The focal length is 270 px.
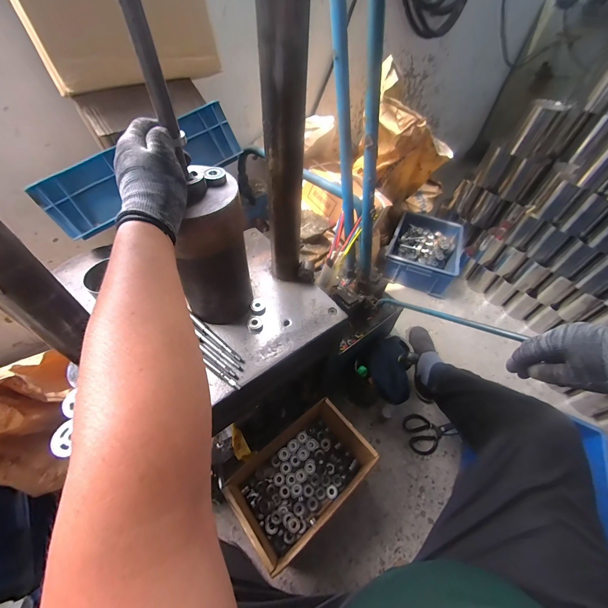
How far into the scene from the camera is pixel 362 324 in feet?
2.63

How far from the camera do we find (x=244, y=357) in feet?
1.66

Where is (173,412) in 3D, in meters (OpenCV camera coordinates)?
(-0.082, 0.068, 0.169)

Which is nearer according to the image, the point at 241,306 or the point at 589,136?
the point at 241,306

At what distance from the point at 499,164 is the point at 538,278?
512 millimetres

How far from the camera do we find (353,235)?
0.65 meters

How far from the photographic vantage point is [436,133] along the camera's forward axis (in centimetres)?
188.2

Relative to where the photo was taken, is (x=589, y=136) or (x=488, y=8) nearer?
(x=589, y=136)

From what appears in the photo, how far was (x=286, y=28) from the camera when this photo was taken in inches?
12.32

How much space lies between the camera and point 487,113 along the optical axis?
187.7 cm

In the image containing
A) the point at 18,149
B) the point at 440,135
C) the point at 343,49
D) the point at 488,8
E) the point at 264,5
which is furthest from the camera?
the point at 440,135

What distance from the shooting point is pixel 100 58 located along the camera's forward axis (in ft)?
1.63

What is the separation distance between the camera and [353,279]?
2.451ft

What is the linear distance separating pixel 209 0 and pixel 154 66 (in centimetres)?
66.4

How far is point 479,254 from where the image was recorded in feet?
3.97

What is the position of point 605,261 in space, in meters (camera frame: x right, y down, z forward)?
(0.960, -0.135, 0.860)

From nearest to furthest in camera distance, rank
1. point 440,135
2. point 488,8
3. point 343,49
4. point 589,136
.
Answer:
point 343,49 < point 589,136 < point 488,8 < point 440,135

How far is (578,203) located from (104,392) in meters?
1.30

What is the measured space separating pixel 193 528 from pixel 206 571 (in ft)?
0.07

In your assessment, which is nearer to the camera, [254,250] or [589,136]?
[254,250]

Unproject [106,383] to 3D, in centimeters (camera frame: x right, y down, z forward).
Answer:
(-12.3, 5.0, 16.8)

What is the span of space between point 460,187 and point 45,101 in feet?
5.04

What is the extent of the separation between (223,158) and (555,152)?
1.31m
